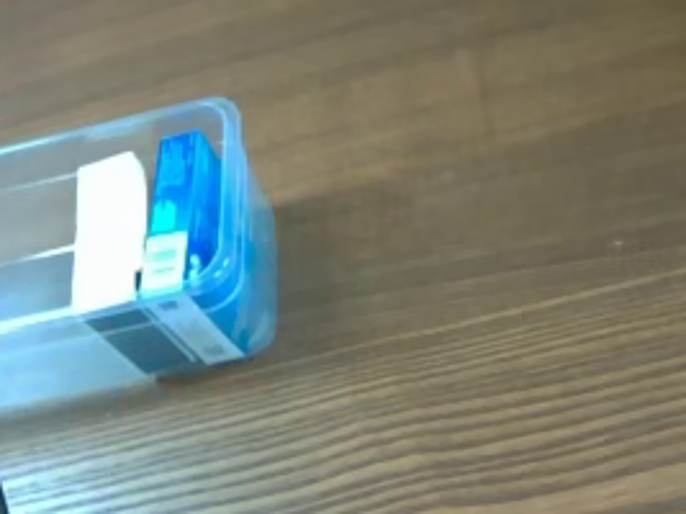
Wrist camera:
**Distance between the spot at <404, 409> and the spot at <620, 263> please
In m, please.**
Roughly 0.15 m

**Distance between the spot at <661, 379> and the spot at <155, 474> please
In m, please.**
Roughly 0.28 m

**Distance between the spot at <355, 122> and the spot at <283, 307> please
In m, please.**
Roughly 0.15 m

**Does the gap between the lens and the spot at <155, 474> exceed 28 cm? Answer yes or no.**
Yes

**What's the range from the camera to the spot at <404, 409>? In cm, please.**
Roughly 46 cm

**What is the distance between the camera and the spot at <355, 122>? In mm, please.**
Roughly 590 mm

